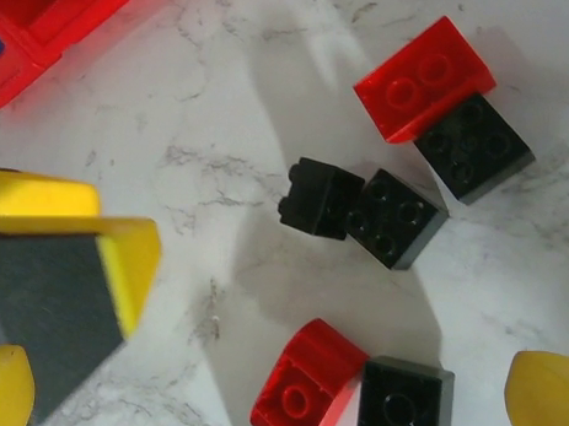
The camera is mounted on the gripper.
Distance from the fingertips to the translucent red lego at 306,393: 12.9 cm.
